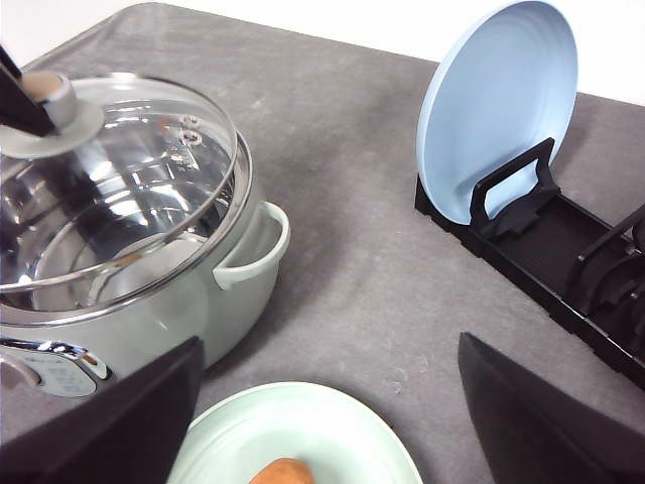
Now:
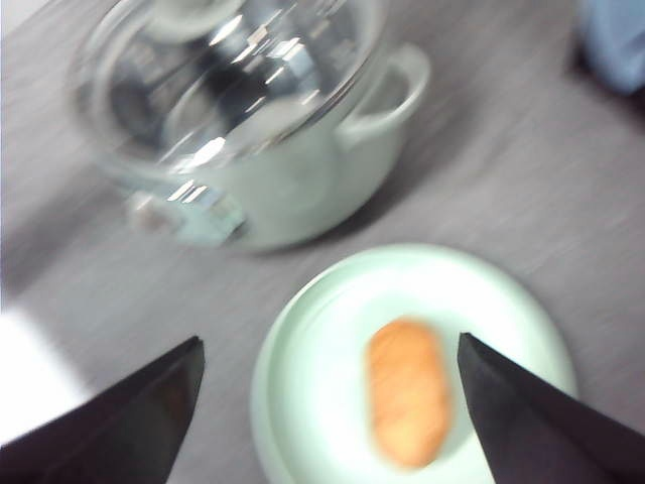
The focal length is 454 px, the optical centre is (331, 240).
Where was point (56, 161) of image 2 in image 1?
out of view
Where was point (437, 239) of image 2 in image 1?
[311, 370]
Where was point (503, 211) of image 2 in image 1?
[366, 339]
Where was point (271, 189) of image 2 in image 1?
[140, 339]
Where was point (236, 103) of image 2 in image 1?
[108, 245]
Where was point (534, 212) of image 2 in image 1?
[392, 338]
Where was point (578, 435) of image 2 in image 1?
on the gripper
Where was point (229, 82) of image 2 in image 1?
[101, 225]
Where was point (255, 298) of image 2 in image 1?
hidden
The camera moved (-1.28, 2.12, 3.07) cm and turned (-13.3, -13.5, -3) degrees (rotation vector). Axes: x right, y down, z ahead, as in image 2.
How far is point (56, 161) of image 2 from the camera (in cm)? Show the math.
Same point in image 1: out of view, so can't triangulate
Depth by eye: about 52.0 cm
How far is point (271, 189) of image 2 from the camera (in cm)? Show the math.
Same point in image 1: (140, 339)
Lens distortion: small
Corrected for the turn = (140, 339) rotated by (13.3, 13.5, 3) degrees = (258, 222)
Disparity in y = 222 - 189 = 33 px
Pixels from centre = 222 - 240 = -18 px
Depth = (focal length * move down - pixels from centre * move ahead) / disparity = (454 * 2.12 - (-18) * 3.07) / 33 = (962.48 - (-55.26)) / 33 = 1017.74 / 33 = 30.8 cm
